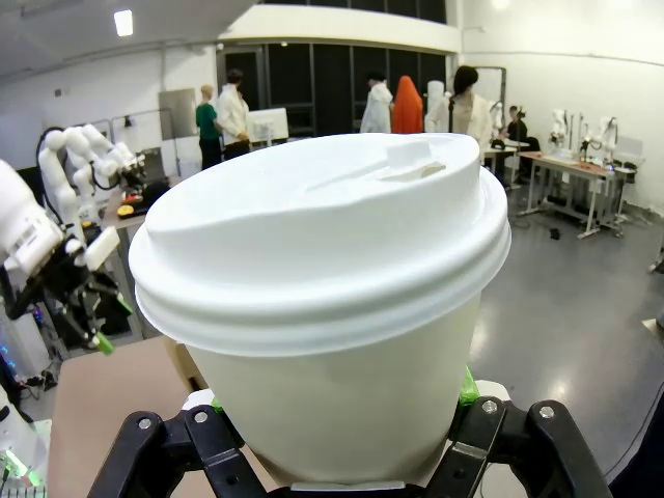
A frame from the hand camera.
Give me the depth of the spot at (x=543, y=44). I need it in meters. 5.020
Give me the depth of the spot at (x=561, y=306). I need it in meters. 2.539
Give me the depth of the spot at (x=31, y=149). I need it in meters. 4.454
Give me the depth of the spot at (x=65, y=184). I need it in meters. 1.667
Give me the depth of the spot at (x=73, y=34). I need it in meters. 3.117
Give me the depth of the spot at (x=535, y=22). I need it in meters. 4.981
